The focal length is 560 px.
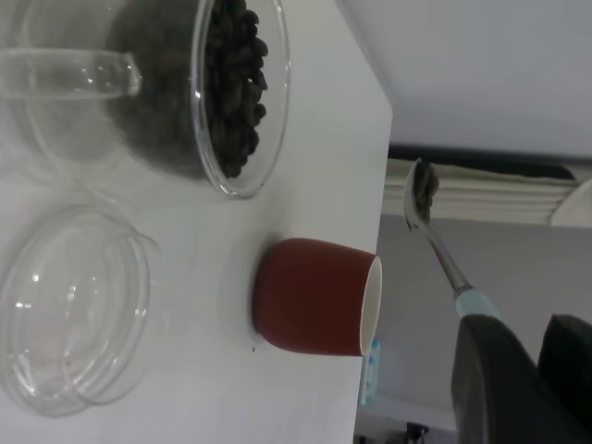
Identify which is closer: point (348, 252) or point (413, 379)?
point (348, 252)

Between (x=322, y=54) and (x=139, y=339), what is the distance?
351 millimetres

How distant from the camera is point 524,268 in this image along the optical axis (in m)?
1.555

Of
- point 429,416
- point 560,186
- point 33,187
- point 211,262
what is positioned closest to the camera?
point 33,187

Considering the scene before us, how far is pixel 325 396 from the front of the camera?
0.717 meters

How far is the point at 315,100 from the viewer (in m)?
0.540

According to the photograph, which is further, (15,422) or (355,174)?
(355,174)

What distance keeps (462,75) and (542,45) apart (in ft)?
0.429

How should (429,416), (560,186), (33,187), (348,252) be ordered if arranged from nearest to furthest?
(33,187)
(348,252)
(560,186)
(429,416)

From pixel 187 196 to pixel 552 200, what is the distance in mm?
1216

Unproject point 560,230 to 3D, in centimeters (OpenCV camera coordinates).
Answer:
(69.1, 0.6, 153.5)

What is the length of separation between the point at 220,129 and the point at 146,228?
0.110 m

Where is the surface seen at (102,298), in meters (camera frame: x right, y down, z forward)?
(-0.092, 0.032, 0.263)

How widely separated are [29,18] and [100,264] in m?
0.106

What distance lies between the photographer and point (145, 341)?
30.2 cm

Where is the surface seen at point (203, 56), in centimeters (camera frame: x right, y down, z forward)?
(-3.1, -5.4, 17.9)

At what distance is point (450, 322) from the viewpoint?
5.383 ft

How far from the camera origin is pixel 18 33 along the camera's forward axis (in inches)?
7.95

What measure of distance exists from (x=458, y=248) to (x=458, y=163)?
0.332 metres

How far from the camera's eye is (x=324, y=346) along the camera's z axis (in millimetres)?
423

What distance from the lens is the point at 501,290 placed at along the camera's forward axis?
5.168ft

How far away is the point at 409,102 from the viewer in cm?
95.0
